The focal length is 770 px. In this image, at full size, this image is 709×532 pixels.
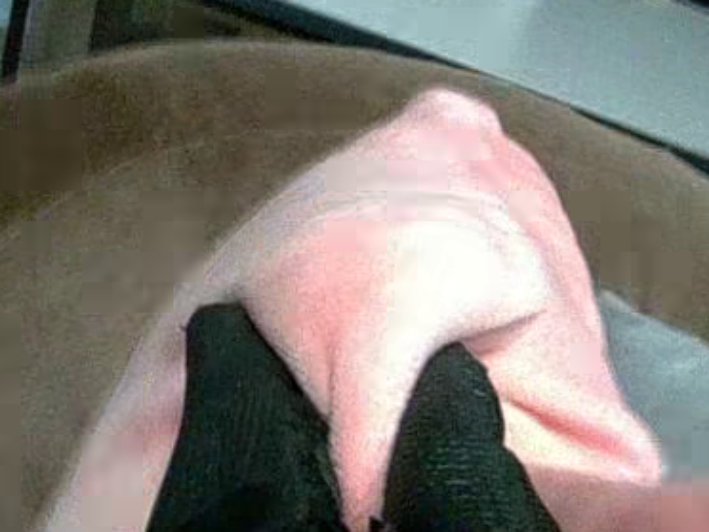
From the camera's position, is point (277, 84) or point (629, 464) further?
point (277, 84)

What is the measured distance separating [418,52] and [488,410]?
53.4 centimetres

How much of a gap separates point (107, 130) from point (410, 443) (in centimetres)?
32.9

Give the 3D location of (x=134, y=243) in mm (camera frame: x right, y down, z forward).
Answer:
(-101, -10, 348)

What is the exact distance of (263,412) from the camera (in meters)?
0.066

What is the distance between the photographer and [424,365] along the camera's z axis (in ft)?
0.234

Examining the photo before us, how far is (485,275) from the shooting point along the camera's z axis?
3.30 inches

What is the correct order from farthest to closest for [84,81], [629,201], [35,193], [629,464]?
[629,201]
[84,81]
[35,193]
[629,464]

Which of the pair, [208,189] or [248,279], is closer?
[248,279]

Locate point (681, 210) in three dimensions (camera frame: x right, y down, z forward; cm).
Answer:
(21.4, -3.6, 53.7)

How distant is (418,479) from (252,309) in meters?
0.024

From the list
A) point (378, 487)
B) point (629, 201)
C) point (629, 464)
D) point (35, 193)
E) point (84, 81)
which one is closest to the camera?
point (378, 487)

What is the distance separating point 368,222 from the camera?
8.0 centimetres

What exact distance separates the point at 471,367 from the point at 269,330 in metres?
0.019

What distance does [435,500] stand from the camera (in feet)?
0.202

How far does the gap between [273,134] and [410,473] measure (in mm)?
358

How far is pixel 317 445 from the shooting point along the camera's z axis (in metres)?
0.065

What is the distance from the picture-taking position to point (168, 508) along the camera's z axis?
0.201 feet

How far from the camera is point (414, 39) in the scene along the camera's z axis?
58.3 centimetres

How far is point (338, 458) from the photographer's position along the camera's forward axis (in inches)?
2.57

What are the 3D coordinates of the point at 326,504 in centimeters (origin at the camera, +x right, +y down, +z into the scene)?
(-0.2, 1.9, 6.1)

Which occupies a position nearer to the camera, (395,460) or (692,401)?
(395,460)

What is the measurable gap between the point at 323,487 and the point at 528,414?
4.4cm
